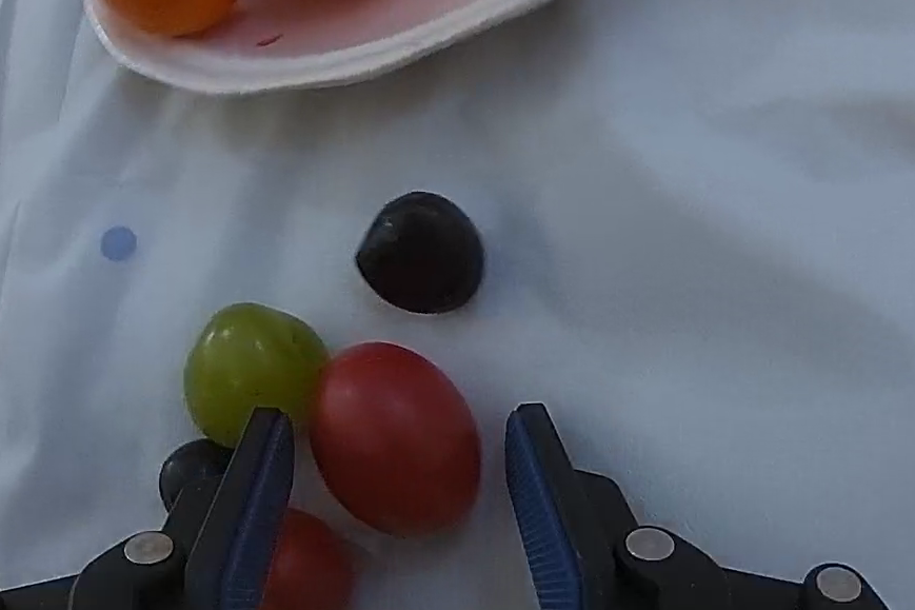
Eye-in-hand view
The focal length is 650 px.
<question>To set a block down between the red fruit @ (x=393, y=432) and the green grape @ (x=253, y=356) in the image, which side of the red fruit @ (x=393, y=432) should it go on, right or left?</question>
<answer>left</answer>
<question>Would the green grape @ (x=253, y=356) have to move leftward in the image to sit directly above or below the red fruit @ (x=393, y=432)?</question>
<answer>no</answer>
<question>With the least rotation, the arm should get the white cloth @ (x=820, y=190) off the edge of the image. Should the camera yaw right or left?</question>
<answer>left</answer>
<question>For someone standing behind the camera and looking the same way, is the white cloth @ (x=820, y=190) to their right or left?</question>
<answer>right</answer>
